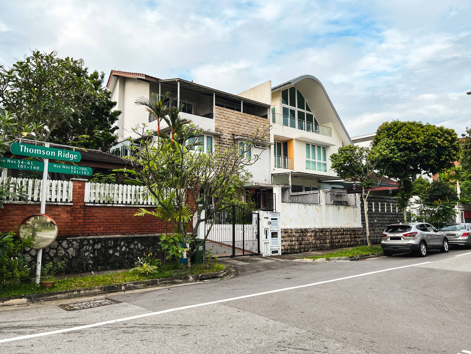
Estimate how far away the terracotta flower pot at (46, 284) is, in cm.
810.9
